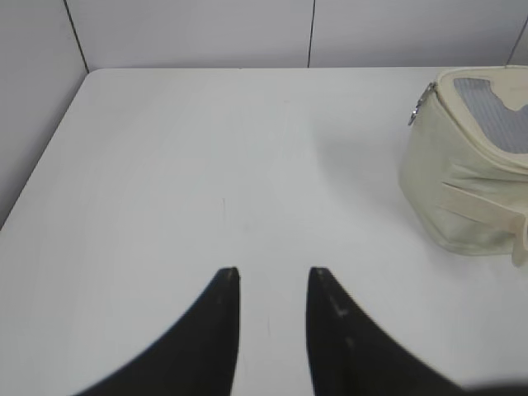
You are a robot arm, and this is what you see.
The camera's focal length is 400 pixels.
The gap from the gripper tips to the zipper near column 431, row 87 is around 35.5 centimetres.
